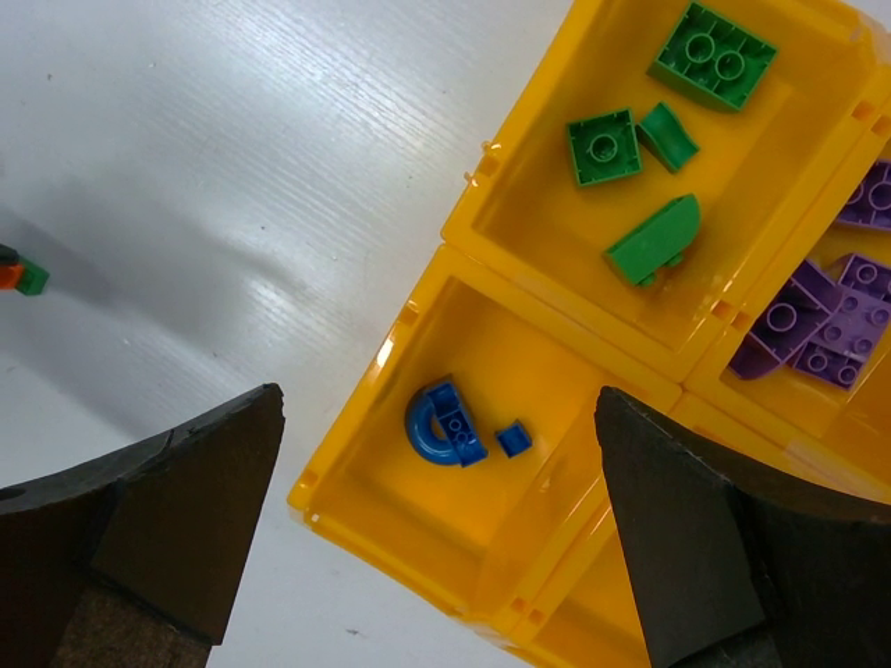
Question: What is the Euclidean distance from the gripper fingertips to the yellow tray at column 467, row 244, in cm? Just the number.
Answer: 9.5

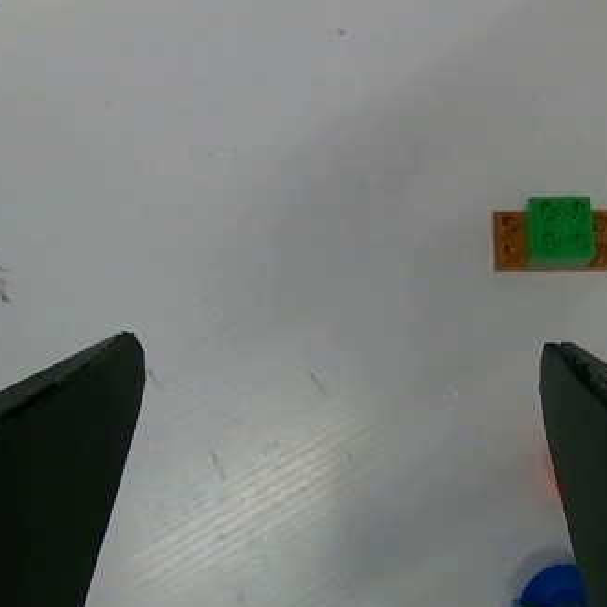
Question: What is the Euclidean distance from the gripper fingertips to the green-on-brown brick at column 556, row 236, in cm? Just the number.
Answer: 23.0

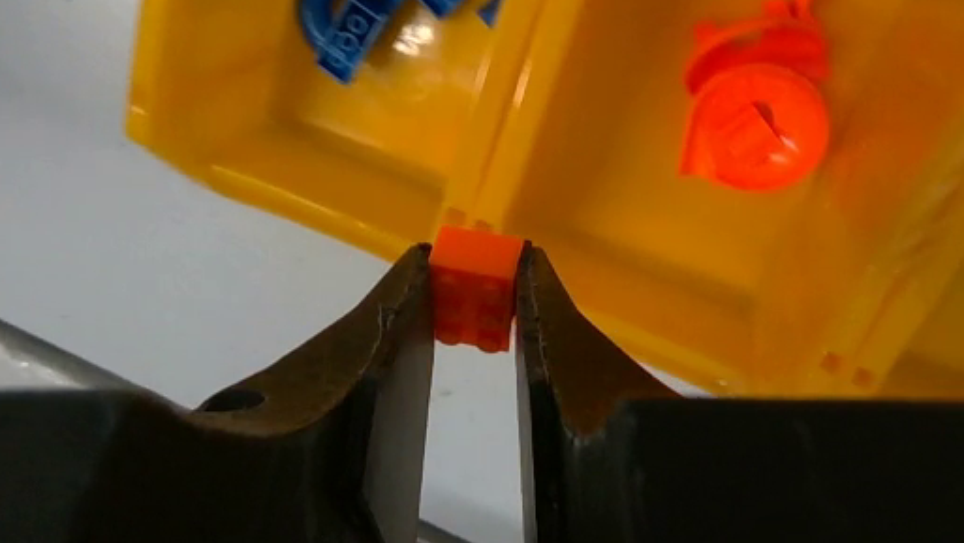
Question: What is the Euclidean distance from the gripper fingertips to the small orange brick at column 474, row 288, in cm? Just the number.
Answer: 1.7

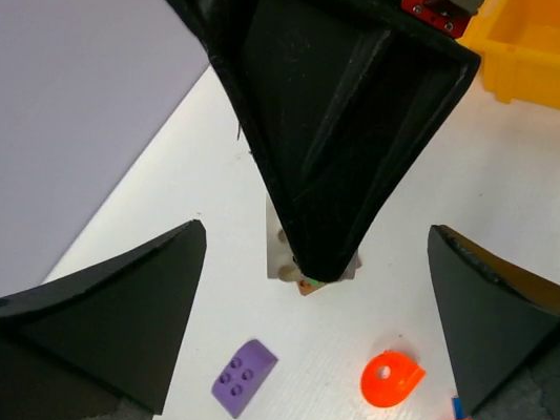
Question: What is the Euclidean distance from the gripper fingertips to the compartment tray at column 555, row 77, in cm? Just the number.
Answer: 31.1

